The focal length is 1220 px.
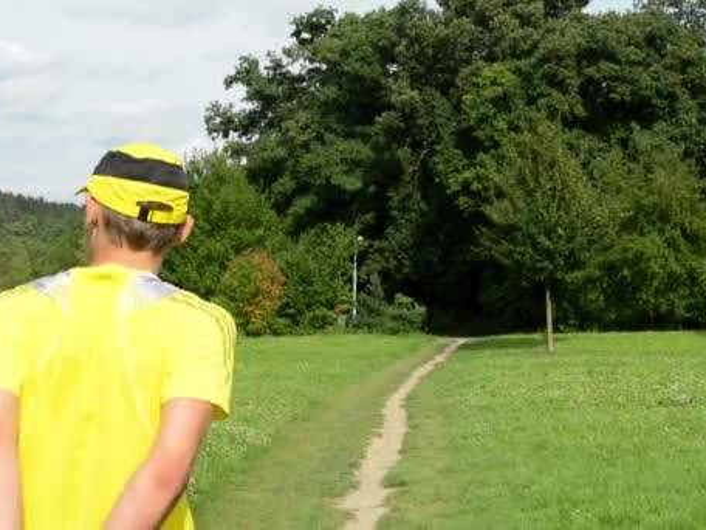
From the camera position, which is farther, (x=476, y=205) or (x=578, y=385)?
(x=476, y=205)

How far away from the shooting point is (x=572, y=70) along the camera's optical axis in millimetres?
56074

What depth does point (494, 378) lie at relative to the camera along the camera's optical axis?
28908 millimetres

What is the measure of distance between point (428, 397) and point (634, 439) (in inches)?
395

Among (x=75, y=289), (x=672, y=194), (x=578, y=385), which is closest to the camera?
(x=75, y=289)

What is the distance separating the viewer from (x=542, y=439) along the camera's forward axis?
1636 cm

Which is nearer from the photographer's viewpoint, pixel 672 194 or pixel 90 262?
pixel 90 262

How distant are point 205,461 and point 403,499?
11.5ft

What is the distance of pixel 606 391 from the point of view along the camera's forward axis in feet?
79.6

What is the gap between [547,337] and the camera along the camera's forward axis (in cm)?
4490

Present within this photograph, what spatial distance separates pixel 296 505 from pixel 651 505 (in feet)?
12.5

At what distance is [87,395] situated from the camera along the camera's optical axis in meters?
3.08

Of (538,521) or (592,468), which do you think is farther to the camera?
(592,468)

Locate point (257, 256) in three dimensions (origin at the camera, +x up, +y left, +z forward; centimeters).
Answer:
(40, 444, 5719)

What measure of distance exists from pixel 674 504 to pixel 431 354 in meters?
33.2

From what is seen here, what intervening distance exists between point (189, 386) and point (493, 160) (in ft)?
175

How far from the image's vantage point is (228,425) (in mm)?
19510

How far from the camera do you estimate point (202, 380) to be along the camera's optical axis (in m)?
3.08

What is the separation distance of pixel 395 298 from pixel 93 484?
195 ft

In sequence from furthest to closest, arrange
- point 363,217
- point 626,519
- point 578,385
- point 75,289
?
point 363,217 > point 578,385 > point 626,519 > point 75,289

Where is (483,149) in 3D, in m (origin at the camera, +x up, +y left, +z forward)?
(5.43, -6.16, 57.39)

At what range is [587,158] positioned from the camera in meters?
56.8

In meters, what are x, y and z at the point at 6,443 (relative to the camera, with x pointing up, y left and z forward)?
(-0.44, 0.85, 3.02)
